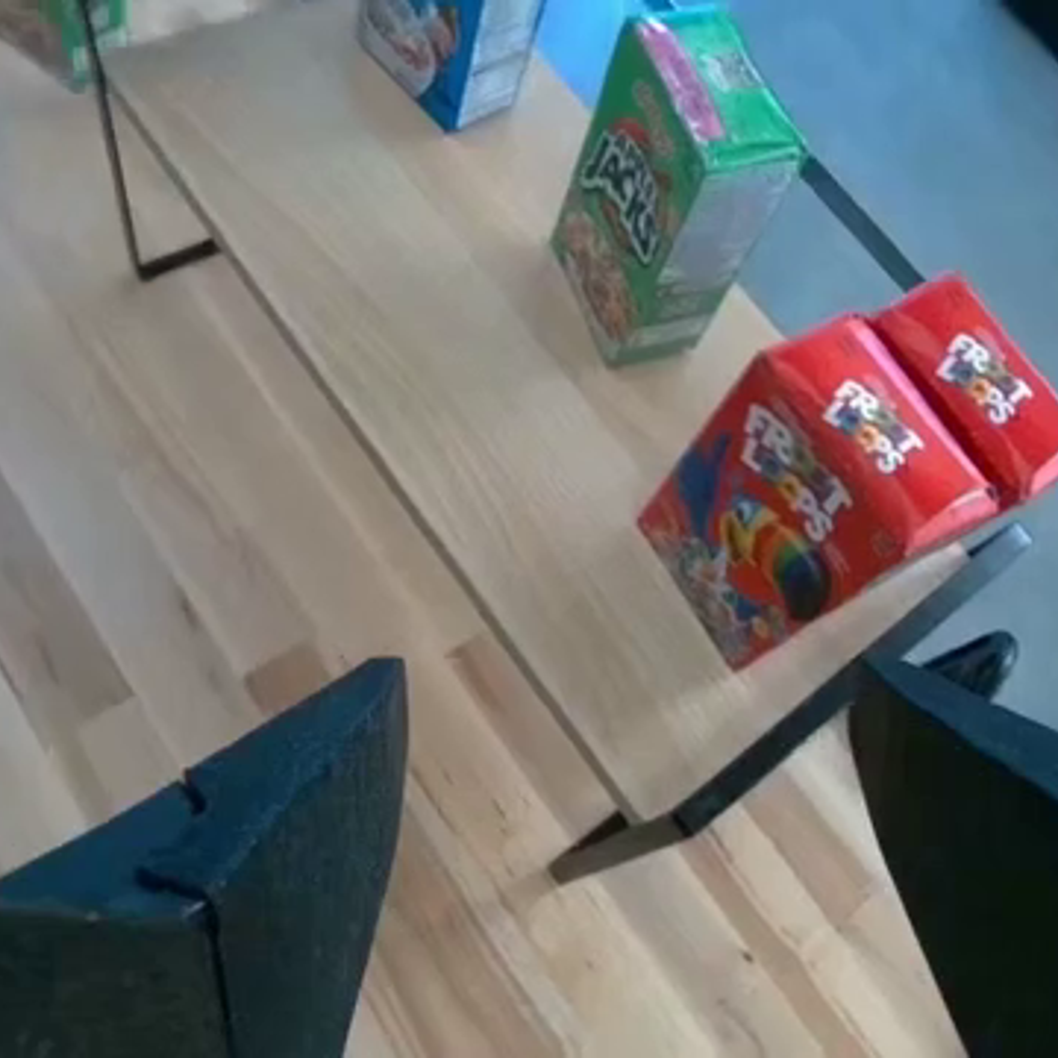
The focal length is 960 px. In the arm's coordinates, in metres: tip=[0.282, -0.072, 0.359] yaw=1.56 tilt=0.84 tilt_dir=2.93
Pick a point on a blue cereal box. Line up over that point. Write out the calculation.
Blue cereal box: pixel (451, 45)
Where the gripper would land: (400, 923)
Offset right in the image ≈ -0.017 m, ignoring height (the point only appears right of the landing spot because of the viewpoint)
Offset up in the image ≈ 0.340 m
Image right, in the arm's axes = (cos(yaw), sin(yaw)) = (cos(1.56), sin(1.56)) = (0.011, 1.000)
Image up, in the arm's axes = (-sin(yaw), cos(yaw)) = (-1.000, 0.011)
Move = offset right × image right + offset up × image up = -0.017 × (0.011, 1.000) + 0.340 × (-1.000, 0.011) = (-0.340, -0.013) m
Goal = tip + move = (0.282, -0.072) + (-0.340, -0.013) = (-0.058, -0.085) m
Length of the move = √((-0.340)² + (-0.013)²) = 0.340 m
Lined up before the move (within 0.02 m)? 0.340 ≥ 0.02, so no
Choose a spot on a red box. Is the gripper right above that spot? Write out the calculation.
Red box: pixel (821, 486)
Where the gripper would land: (400, 923)
Offset right in the image ≈ 0.100 m
Offset up in the image ≈ 0.107 m
Image right, in the arm's axes = (cos(yaw), sin(yaw)) = (cos(1.56), sin(1.56)) = (0.011, 1.000)
Image up, in the arm's axes = (-sin(yaw), cos(yaw)) = (-1.000, 0.011)
Move = offset right × image right + offset up × image up = 0.100 × (0.011, 1.000) + 0.107 × (-1.000, 0.011) = (-0.106, 0.101) m
Goal = tip + move = (0.282, -0.072) + (-0.106, 0.101) = (0.176, 0.029) m
Length of the move = √((-0.106)² + 0.101²) = 0.146 m
Lined up (within 0.02 m)? 0.146 ≥ 0.02, so no
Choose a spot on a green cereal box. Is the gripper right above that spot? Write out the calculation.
Green cereal box: pixel (692, 157)
Where the gripper would land: (400, 923)
Offset right in the image ≈ 0.063 m
Offset up in the image ≈ 0.222 m
Image right, in the arm's axes = (cos(yaw), sin(yaw)) = (cos(1.56), sin(1.56)) = (0.011, 1.000)
Image up, in the arm's axes = (-sin(yaw), cos(yaw)) = (-1.000, 0.011)
Move = offset right × image right + offset up × image up = 0.063 × (0.011, 1.000) + 0.222 × (-1.000, 0.011) = (-0.221, 0.065) m
Goal = tip + move = (0.282, -0.072) + (-0.221, 0.065) = (0.061, -0.007) m
Length of the move = √((-0.221)² + 0.065²) = 0.230 m
Lined up (within 0.02 m)? 0.230 ≥ 0.02, so no
